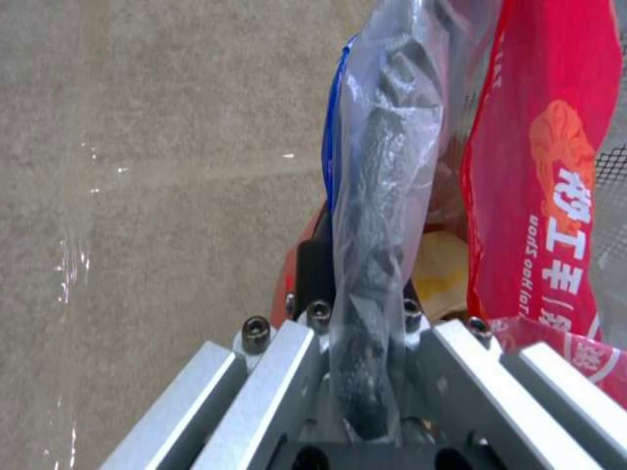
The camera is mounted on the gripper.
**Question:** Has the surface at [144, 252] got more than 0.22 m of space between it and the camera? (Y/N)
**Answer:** Y

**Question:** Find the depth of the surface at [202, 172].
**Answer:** 0.522 m

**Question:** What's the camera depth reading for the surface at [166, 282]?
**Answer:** 0.439 m

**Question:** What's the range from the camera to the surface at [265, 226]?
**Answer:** 0.505 m

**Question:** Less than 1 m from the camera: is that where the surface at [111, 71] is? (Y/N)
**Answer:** Y

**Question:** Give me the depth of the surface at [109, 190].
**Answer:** 0.476 m

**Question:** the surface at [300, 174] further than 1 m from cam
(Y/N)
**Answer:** N

